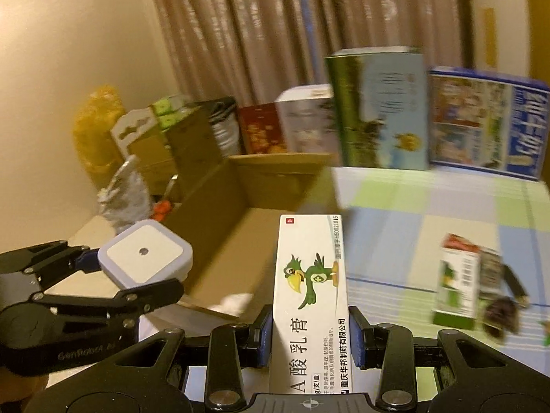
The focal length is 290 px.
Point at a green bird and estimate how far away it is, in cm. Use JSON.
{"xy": [316, 274], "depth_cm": 14.4}
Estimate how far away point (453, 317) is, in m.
0.336
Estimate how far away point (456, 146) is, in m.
0.587
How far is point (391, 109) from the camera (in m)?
0.555
